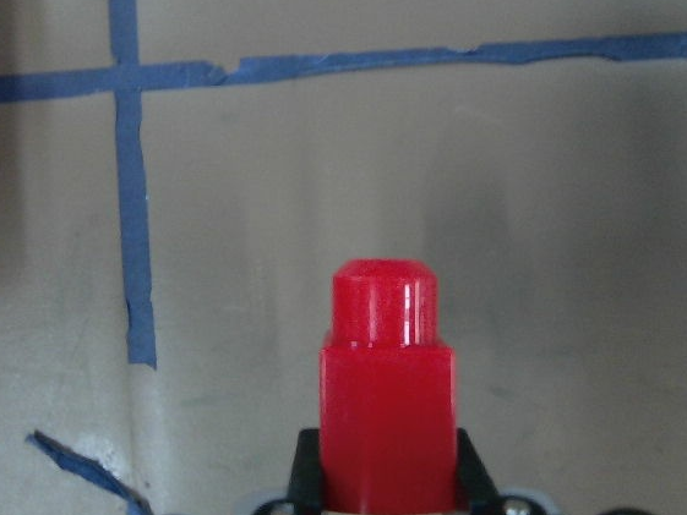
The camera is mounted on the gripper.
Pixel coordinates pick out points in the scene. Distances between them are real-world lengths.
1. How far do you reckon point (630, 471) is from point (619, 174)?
Roughly 11.2 cm.
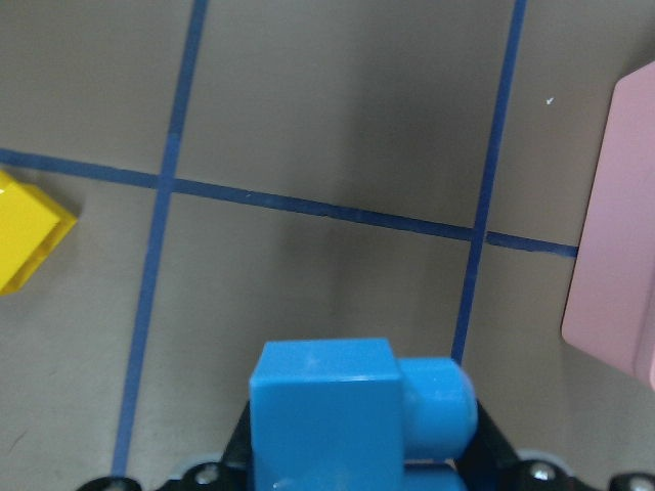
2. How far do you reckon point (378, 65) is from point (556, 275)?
Roughly 22.1 cm.
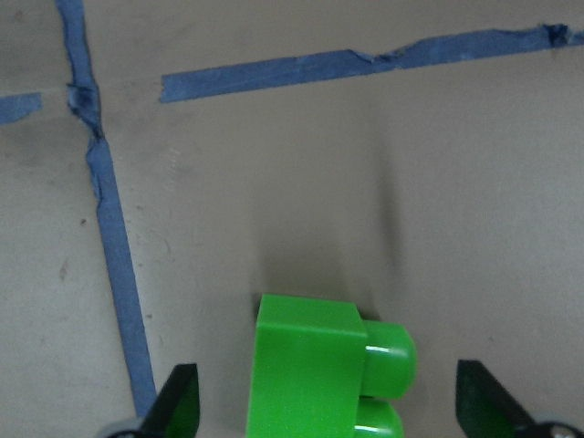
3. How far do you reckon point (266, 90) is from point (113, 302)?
Roughly 10.5 cm.
